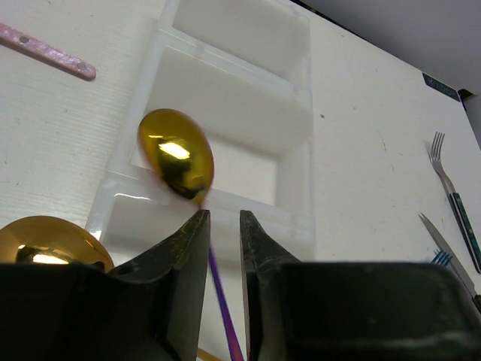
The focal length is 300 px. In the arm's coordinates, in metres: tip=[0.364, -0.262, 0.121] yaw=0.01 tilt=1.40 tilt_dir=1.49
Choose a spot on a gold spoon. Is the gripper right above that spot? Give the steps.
Gold spoon: at (37, 238)
Where the gripper would land: (166, 260)
Offset right in the image ~ -0.078 m
Offset up in the image ~ -0.017 m, ignoring height (the point only appears above the landing spot because of the viewpoint)
Image right, in the arm's axes = (cos(yaw), sin(yaw)) = (cos(0.01), sin(0.01)) = (1.000, 0.010)
Image up, in the arm's axes = (-sin(yaw), cos(yaw)) = (-0.010, 1.000)
Move = offset right * image right + offset up * image up = -0.078 * (1.000, 0.010) + (-0.017) * (-0.010, 1.000) = (-0.078, -0.018) m
New position = tip + move = (0.364, -0.262) + (-0.078, -0.018) = (0.286, -0.280) m
Length of the move = sqrt((-0.078)**2 + (-0.018)**2) = 0.080 m
Lined up (within 0.02 m)? 0.080 >= 0.02, so no
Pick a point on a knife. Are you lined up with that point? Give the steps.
Knife: at (455, 265)
Where the gripper would land: (166, 260)
Offset right in the image ~ 0.372 m
Offset up in the image ~ 0.031 m
Image right, in the arm's axes = (cos(yaw), sin(yaw)) = (cos(0.01), sin(0.01)) = (1.000, 0.010)
Image up, in the arm's axes = (-sin(yaw), cos(yaw)) = (-0.010, 1.000)
Move = offset right * image right + offset up * image up = 0.372 * (1.000, 0.010) + 0.031 * (-0.010, 1.000) = (0.372, 0.035) m
New position = tip + move = (0.364, -0.262) + (0.372, 0.035) = (0.736, -0.227) m
Length of the move = sqrt(0.372**2 + 0.035**2) = 0.374 m
Lined up (within 0.02 m)? 0.374 >= 0.02, so no
